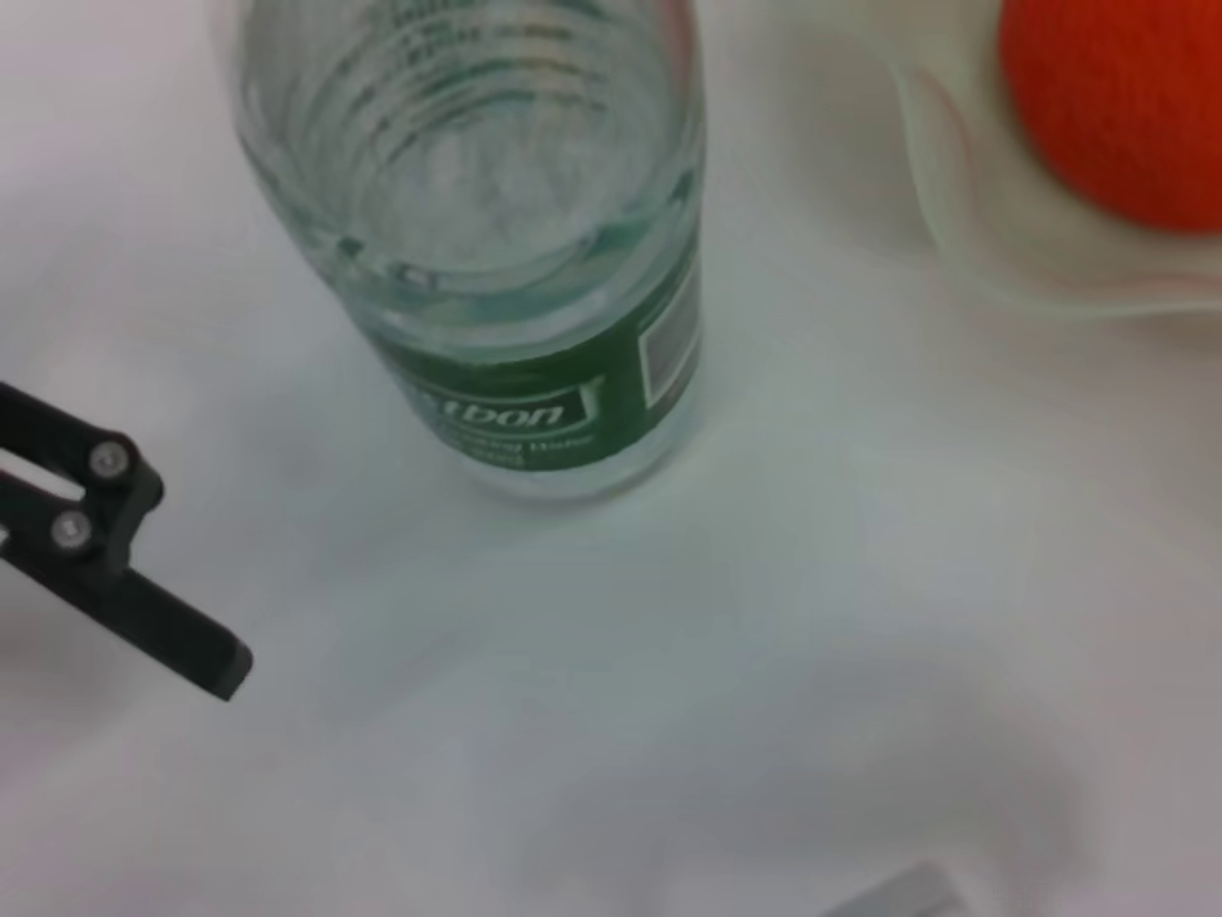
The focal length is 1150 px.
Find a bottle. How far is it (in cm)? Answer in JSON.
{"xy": [516, 285], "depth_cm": 14.4}
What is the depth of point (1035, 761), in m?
0.218
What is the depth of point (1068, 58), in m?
0.223
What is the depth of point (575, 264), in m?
0.145
